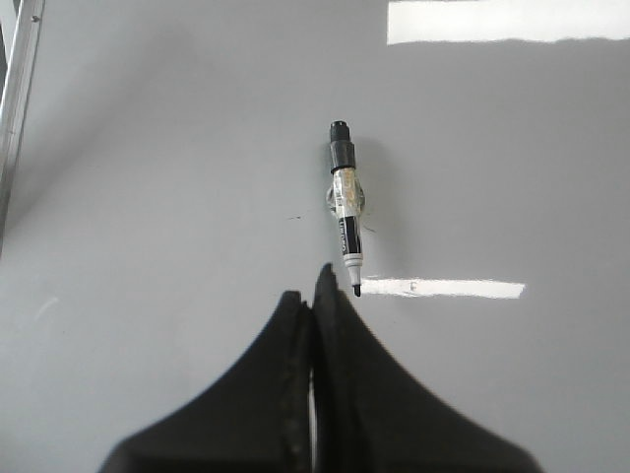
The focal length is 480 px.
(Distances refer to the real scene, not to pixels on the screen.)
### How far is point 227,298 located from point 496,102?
26.8 centimeters

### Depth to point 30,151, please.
39.9 centimeters

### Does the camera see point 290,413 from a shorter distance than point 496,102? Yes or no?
yes

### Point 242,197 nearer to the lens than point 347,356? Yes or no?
no

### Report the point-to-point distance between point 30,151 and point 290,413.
41.3 centimeters

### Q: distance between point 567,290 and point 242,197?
26.1 centimeters

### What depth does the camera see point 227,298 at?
37.8 centimeters

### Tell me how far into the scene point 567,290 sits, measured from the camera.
37.1 centimeters

